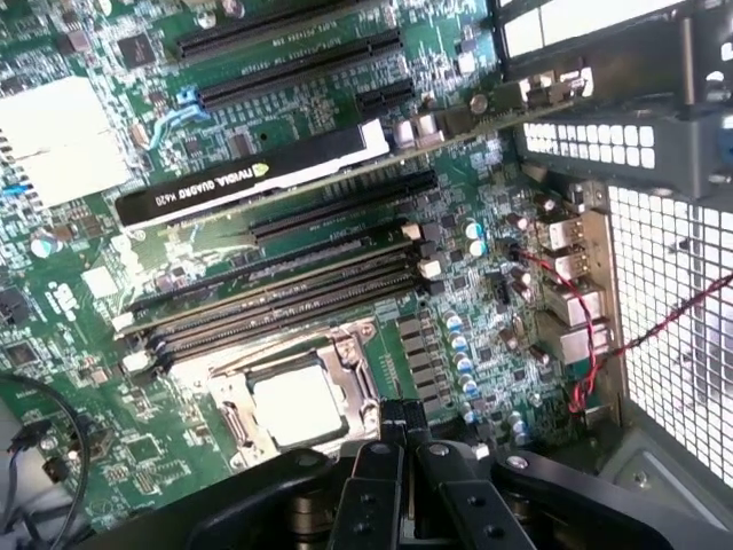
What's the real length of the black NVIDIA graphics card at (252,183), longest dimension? 0.089 m
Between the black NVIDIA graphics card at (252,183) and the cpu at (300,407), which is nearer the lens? the black NVIDIA graphics card
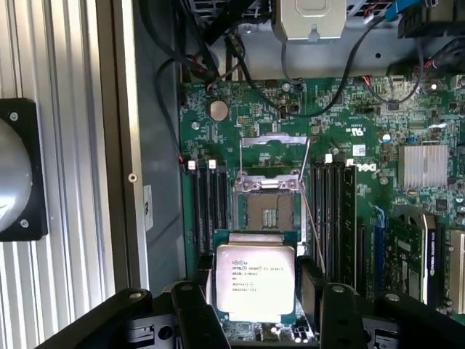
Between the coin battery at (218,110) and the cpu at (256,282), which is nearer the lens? the cpu
